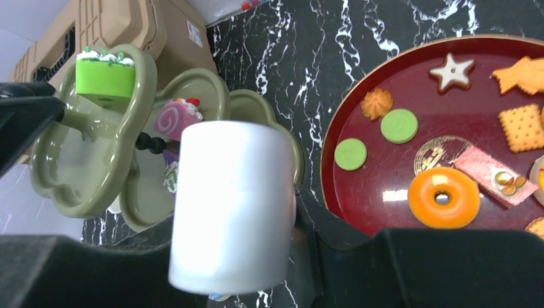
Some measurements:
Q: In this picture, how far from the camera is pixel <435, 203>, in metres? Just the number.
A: 0.300
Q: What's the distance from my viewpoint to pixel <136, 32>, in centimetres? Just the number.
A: 39.9
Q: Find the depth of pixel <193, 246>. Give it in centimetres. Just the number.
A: 7.5
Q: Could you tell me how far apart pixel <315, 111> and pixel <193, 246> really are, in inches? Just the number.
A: 15.2
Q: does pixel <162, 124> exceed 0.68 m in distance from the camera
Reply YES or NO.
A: NO
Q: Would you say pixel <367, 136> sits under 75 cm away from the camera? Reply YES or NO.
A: YES
